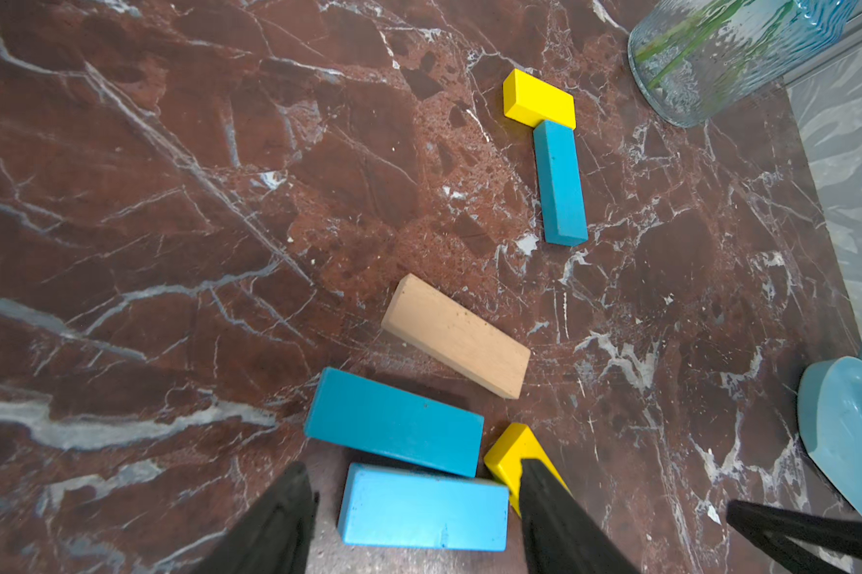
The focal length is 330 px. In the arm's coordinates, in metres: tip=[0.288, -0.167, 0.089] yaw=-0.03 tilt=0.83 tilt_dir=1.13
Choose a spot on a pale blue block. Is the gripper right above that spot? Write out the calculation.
Pale blue block: pixel (402, 509)
Spot straight below the gripper: (358, 445)
Gap right in the image ≈ 0.023 m
Gap up in the image ≈ -0.027 m
Image right, in the arm's axes = (cos(yaw), sin(yaw)) = (cos(-0.03), sin(-0.03)) = (1.000, -0.030)
Image up, in the arm's axes = (-sin(yaw), cos(yaw)) = (0.030, 1.000)
Move = gap right · image right + gap up · image up = 0.023 · (1.000, -0.030) + (-0.027) · (0.030, 1.000) = (0.022, -0.028) m
Goal = tip + move = (0.288, -0.167) + (0.022, -0.028) = (0.310, -0.195) m
Distance to move = √(0.022² + (-0.028)²) = 0.036 m
Lined up (within 0.02 m)? 0.036 ≥ 0.02, so no
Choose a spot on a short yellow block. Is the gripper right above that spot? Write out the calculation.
Short yellow block: pixel (535, 102)
Spot straight below the gripper: (358, 445)
Gap right in the image ≈ 0.126 m
Gap up in the image ≈ 0.222 m
Image right, in the arm's axes = (cos(yaw), sin(yaw)) = (cos(-0.03), sin(-0.03)) = (1.000, -0.030)
Image up, in the arm's axes = (-sin(yaw), cos(yaw)) = (0.030, 1.000)
Move = gap right · image right + gap up · image up = 0.126 · (1.000, -0.030) + 0.222 · (0.030, 1.000) = (0.133, 0.218) m
Goal = tip + move = (0.288, -0.167) + (0.133, 0.218) = (0.421, 0.051) m
Distance to move = √(0.133² + 0.218²) = 0.255 m
Lined up (within 0.02 m)? 0.255 ≥ 0.02, so no
